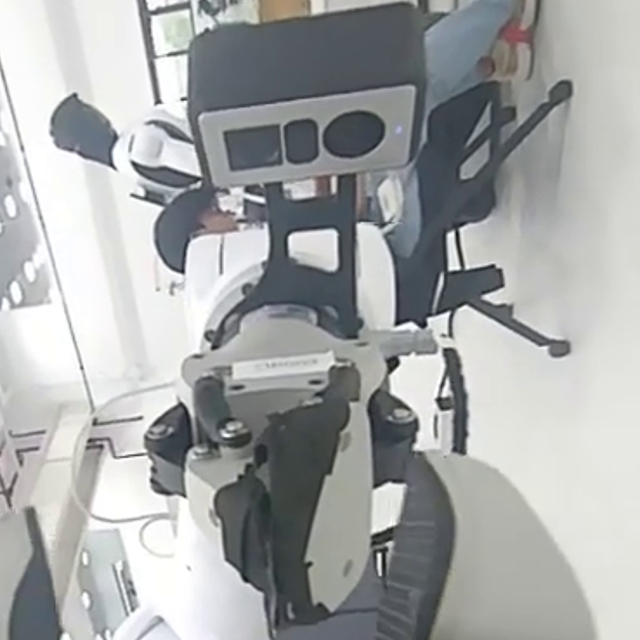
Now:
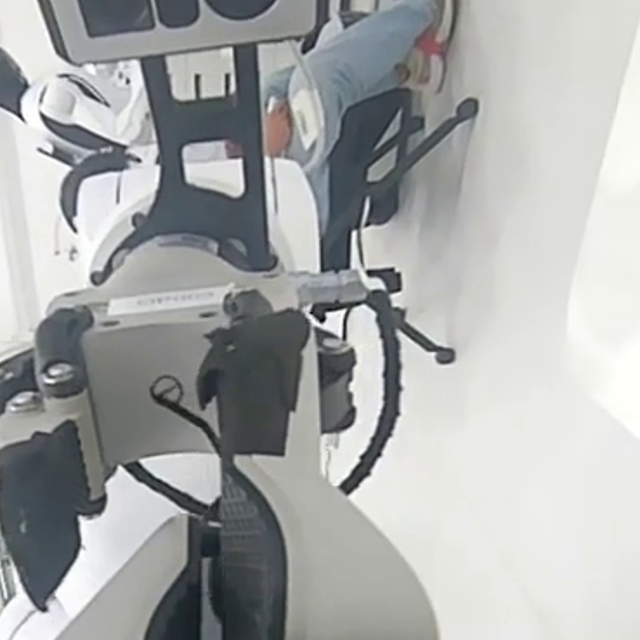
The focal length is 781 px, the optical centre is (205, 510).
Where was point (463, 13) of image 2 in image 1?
out of view
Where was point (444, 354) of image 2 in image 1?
[558, 347]
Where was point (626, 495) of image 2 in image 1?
out of view
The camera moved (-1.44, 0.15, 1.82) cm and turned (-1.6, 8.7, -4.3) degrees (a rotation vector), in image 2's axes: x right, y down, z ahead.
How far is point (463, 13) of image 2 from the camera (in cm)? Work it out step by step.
Same point in image 1: out of view, so can't triangulate
Depth by eye ~ 223.7 cm
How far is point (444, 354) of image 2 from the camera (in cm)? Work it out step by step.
Same point in image 1: (558, 347)
Lens distortion: small
Corrected for the turn = (558, 347) rotated by (1.6, -8.7, 4.3) degrees = (436, 355)
Parallax in x = 436 - 444 = -8 px, too small to triangulate
Depth by eye ~ 244.2 cm
